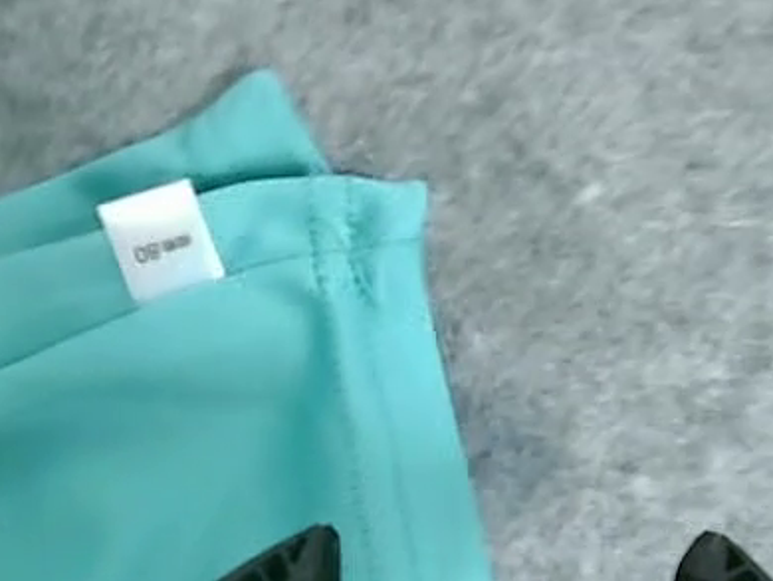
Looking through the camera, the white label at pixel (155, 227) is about 15.9 centimeters away.
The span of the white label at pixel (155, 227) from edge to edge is 1.6 centimeters.
